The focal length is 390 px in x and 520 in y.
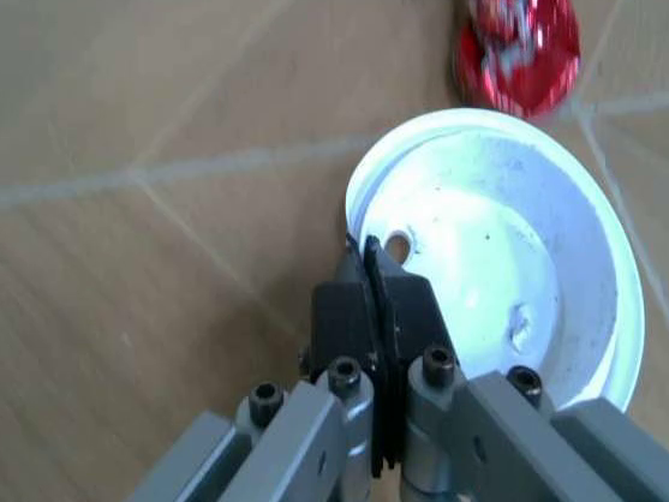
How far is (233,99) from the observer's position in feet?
0.620

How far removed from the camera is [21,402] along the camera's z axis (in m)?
0.136

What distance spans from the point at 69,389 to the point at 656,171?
0.876 ft

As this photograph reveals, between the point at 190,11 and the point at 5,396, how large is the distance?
6.35 inches

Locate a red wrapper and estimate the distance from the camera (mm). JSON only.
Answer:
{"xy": [517, 40], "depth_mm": 182}

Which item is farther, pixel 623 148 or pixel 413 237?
pixel 623 148

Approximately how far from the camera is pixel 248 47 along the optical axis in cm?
20.1

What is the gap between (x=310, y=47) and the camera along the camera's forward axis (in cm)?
20.3

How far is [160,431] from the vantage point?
5.35 inches

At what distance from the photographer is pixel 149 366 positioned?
144 millimetres

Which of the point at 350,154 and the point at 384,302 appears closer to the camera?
the point at 384,302

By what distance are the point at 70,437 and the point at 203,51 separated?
146mm

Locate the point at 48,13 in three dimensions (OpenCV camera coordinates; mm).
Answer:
(-154, -96, 203)

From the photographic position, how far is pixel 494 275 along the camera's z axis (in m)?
0.149

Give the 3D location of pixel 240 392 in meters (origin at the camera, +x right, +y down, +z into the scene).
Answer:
(-0.035, 0.040, 0.143)

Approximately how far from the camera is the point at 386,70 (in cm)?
20.0

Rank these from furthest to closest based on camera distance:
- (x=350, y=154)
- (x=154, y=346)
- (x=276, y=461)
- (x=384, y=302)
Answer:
1. (x=350, y=154)
2. (x=154, y=346)
3. (x=384, y=302)
4. (x=276, y=461)

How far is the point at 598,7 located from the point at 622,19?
0.54 inches
